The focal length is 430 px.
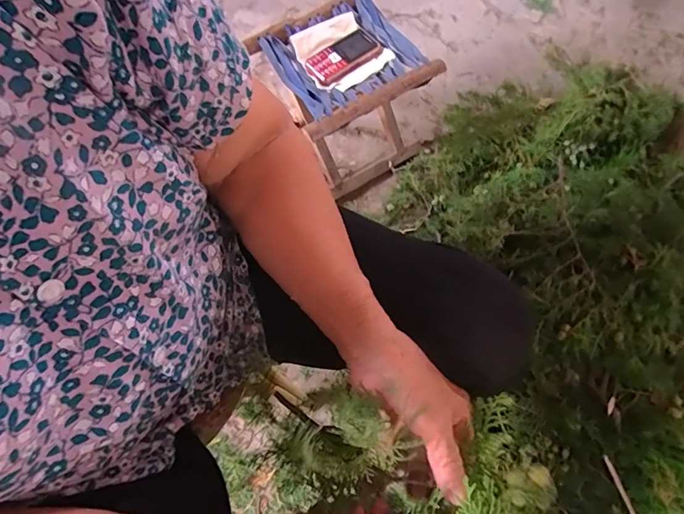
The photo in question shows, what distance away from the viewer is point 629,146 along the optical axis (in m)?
0.818

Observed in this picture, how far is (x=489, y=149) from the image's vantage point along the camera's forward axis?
86.7 centimetres

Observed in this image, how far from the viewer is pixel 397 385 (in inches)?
11.90

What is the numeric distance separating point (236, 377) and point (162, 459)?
103mm

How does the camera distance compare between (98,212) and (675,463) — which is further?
(675,463)

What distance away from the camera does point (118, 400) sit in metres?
0.267

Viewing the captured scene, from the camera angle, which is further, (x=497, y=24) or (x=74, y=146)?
(x=497, y=24)

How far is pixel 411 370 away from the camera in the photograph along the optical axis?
0.985 ft

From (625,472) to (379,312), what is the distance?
47.2 cm

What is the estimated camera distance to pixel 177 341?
29.9 cm

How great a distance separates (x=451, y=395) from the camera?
1.026ft

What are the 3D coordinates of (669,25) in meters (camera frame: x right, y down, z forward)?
(0.748, -0.529, 0.991)

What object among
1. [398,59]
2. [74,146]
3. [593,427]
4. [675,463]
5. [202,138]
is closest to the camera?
[74,146]

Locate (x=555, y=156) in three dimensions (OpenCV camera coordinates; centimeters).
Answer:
(40.3, -18.9, 81.8)

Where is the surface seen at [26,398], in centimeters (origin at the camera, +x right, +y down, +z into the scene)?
(-15.9, 7.1, 21.8)

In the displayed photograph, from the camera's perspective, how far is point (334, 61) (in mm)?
691

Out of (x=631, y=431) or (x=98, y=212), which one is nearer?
(x=98, y=212)

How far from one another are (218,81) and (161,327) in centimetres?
15.9

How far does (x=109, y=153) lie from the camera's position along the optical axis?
0.221m

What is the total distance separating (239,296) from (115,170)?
0.562 ft

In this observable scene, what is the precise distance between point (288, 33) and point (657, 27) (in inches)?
34.13

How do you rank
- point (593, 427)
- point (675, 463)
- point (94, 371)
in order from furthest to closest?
1. point (593, 427)
2. point (675, 463)
3. point (94, 371)

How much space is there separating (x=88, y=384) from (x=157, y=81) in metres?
0.177
